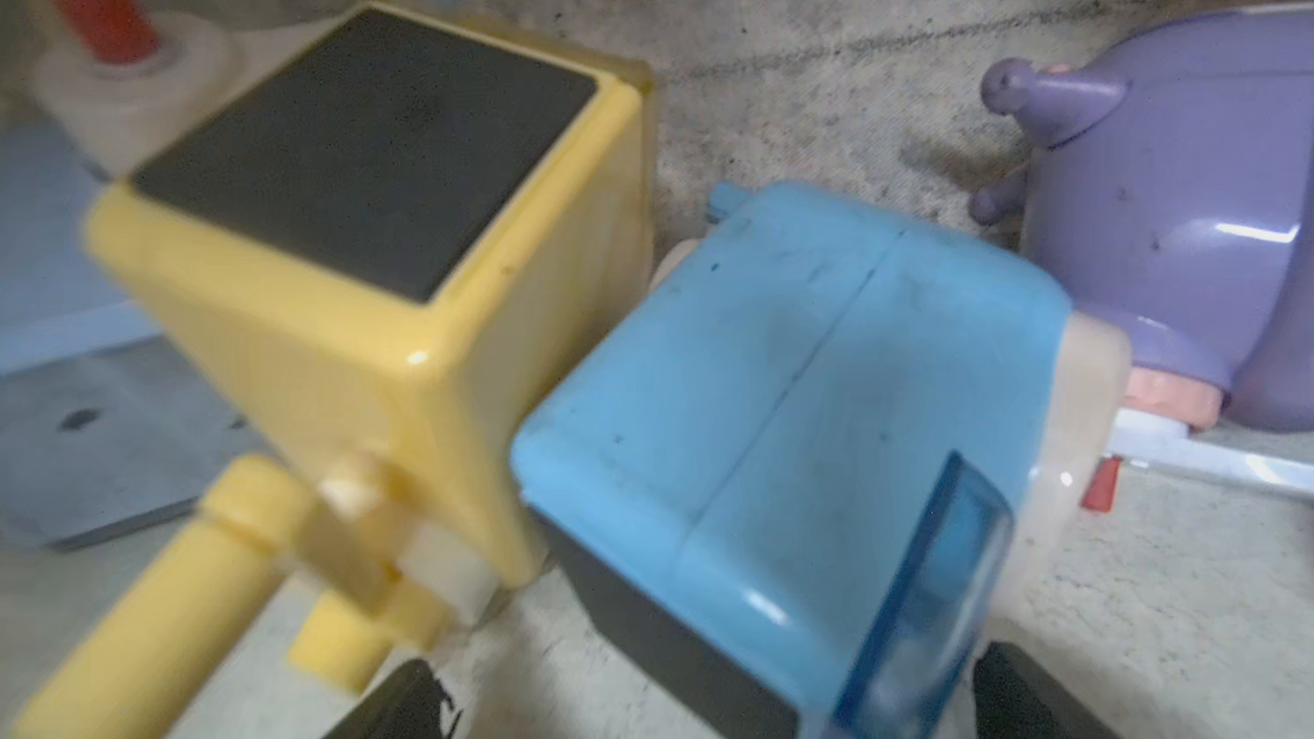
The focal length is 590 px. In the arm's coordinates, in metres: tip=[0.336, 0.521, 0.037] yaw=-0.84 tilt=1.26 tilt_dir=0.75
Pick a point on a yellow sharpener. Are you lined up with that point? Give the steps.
Yellow sharpener: pixel (377, 229)
Where the gripper would land if lowered straight down: (670, 677)
Offset right in the picture ≈ -0.030 m
Offset up in the picture ≈ 0.025 m
Picture right, in the arm's axes = (cos(yaw), sin(yaw)) = (cos(-0.84), sin(-0.84)) = (0.667, -0.745)
Picture up, in the arm's axes = (-sin(yaw), cos(yaw)) = (0.745, 0.667)
Move = offset right × picture right + offset up × picture up = -0.030 × (0.667, -0.745) + 0.025 × (0.745, 0.667) = (-0.001, 0.039) m
New position = tip + move = (0.336, 0.521) + (-0.001, 0.039) = (0.335, 0.560) m
Distance to move = √((-0.001)² + 0.039²) = 0.039 m
Lined up (within 0.02 m)? 0.039 ≥ 0.02, so no
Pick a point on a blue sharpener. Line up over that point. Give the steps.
Blue sharpener: pixel (777, 440)
Where the gripper would land if lowered straight down: (670, 677)
Offset right in the picture ≈ 0.016 m
Offset up in the picture ≈ 0.014 m
Picture right, in the arm's axes = (cos(yaw), sin(yaw)) = (cos(-0.84), sin(-0.84)) = (0.667, -0.745)
Picture up, in the arm's axes = (-sin(yaw), cos(yaw)) = (0.745, 0.667)
Move = offset right × picture right + offset up × picture up = 0.016 × (0.667, -0.745) + 0.014 × (0.745, 0.667) = (0.021, -0.003) m
New position = tip + move = (0.336, 0.521) + (0.021, -0.003) = (0.357, 0.518) m
Distance to move = √(0.021² + (-0.003)²) = 0.021 m
Lined up before the move (within 0.02 m)? 0.021 ≥ 0.02, so no
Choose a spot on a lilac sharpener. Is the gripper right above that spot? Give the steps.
Lilac sharpener: pixel (1261, 237)
Where the gripper would land if lowered straight down: (670, 677)
Offset right in the picture ≈ 0.106 m
Offset up in the picture ≈ 0.053 m
Picture right, in the arm's axes = (cos(yaw), sin(yaw)) = (cos(-0.84), sin(-0.84)) = (0.667, -0.745)
Picture up, in the arm's axes = (-sin(yaw), cos(yaw)) = (0.745, 0.667)
Move = offset right × picture right + offset up × picture up = 0.106 × (0.667, -0.745) + 0.053 × (0.745, 0.667) = (0.110, -0.044) m
New position = tip + move = (0.336, 0.521) + (0.110, -0.044) = (0.446, 0.477) m
Distance to move = √(0.110² + (-0.044)²) = 0.118 m
Lined up (within 0.02 m)? 0.118 ≥ 0.02, so no
